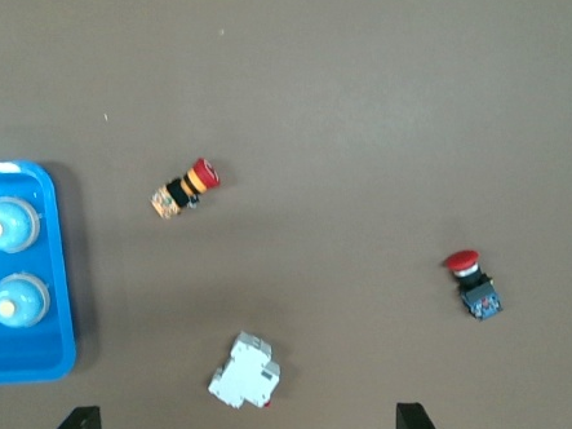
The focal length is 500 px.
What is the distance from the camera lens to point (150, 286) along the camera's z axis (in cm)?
61.1

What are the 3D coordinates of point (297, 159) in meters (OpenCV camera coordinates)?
(0.014, -0.064, 0.592)

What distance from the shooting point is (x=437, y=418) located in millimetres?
626

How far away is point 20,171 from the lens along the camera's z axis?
0.563 m

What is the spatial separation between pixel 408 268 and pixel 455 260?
2.15 inches

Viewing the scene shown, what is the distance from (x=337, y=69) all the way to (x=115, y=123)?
26.7cm

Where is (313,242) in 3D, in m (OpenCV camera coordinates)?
(0.033, 0.034, 0.603)

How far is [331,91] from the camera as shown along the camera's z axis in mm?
584

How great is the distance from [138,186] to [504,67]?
44.8 centimetres

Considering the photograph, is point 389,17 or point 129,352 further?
point 129,352

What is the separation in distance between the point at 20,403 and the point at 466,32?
2.339 feet

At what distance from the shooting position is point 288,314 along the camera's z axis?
613mm

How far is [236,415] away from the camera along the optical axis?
62.8cm

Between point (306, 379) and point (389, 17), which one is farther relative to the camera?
point (306, 379)

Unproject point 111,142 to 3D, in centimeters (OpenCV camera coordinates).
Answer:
(-20.6, -8.5, 59.2)

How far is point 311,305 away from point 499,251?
0.236 meters

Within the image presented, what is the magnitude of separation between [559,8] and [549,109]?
0.367 ft

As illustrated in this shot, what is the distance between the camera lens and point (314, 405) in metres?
0.626

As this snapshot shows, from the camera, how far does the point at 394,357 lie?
618 mm

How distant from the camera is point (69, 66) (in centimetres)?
58.3
